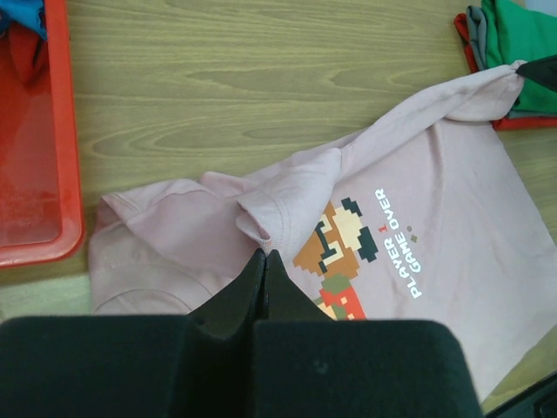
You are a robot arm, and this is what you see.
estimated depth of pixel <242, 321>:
7.2 centimeters
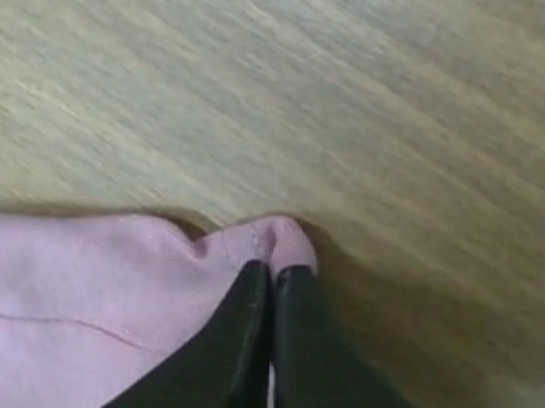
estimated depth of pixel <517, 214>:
13.8 centimeters
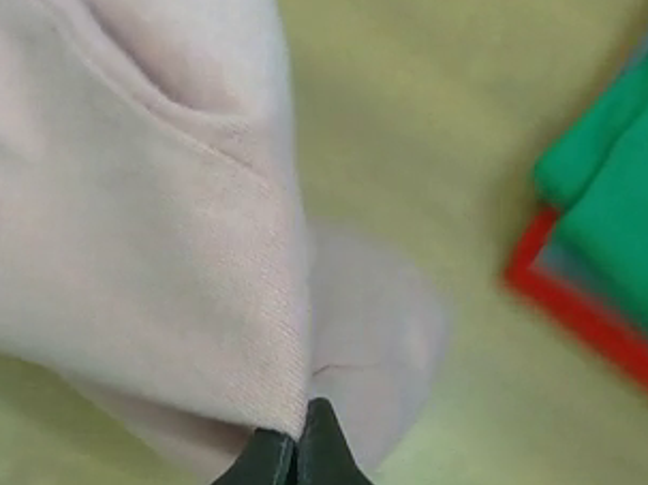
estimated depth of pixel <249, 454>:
11.3 centimeters
